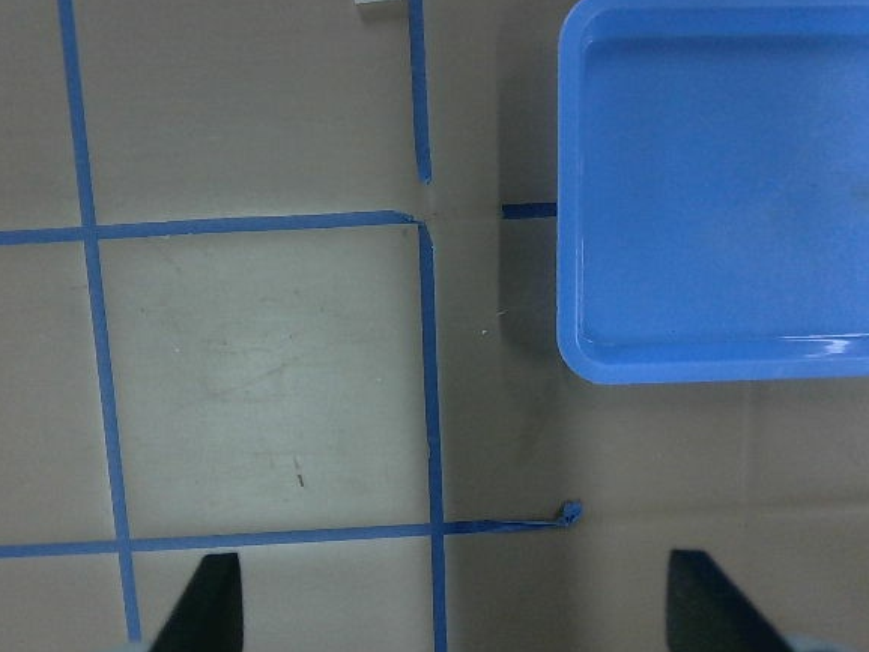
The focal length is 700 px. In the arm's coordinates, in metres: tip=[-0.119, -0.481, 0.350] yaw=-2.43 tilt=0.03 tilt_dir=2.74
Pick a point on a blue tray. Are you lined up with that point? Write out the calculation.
Blue tray: at (719, 215)
Where the gripper would land: (414, 321)
Gap right in the image ≈ 0.223 m
Gap up in the image ≈ 0.077 m
Image right, in the arm's axes = (cos(yaw), sin(yaw)) = (cos(-2.43), sin(-2.43)) = (-0.757, -0.653)
Image up, in the arm's axes = (-sin(yaw), cos(yaw)) = (0.653, -0.757)
Move = gap right × image right + gap up × image up = 0.223 × (-0.757, -0.653) + 0.077 × (0.653, -0.757) = (-0.119, -0.204) m
Target = tip + move = (-0.119, -0.481) + (-0.119, -0.204) = (-0.238, -0.685) m
Length of the move = √((-0.119)² + (-0.204)²) = 0.236 m
Lined up (within 0.02 m)? 0.236 ≥ 0.02, so no
